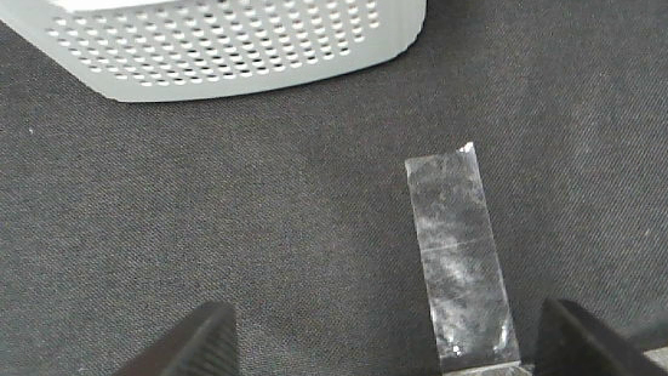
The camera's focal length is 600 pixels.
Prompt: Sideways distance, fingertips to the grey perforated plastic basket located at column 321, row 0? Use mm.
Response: left by 30

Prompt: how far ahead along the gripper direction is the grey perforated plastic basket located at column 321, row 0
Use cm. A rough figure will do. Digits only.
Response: 22

